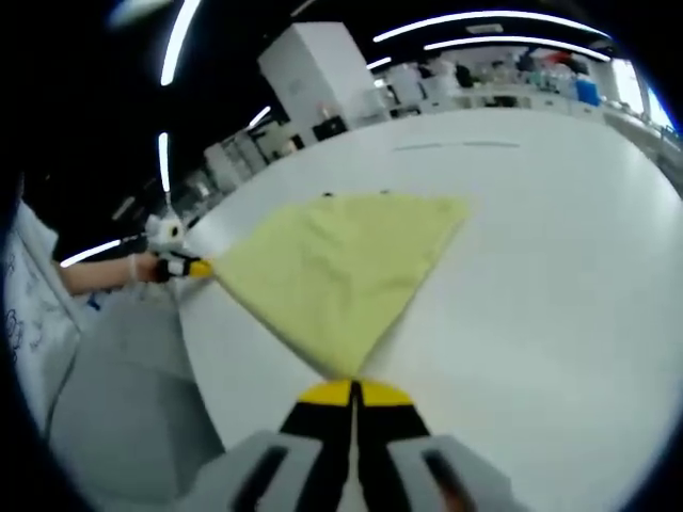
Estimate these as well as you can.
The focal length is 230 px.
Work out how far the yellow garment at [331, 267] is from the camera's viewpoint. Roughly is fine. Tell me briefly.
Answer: Maybe 22 centimetres.
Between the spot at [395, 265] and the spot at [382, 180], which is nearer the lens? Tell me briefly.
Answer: It's the spot at [395, 265].
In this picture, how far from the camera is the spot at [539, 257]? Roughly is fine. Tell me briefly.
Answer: Somewhere near 13 centimetres.
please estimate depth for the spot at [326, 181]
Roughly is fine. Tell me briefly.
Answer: Around 48 centimetres.
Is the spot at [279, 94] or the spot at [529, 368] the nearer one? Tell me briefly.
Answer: The spot at [529, 368] is in front.
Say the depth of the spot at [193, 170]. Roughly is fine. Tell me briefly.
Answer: Approximately 404 centimetres.
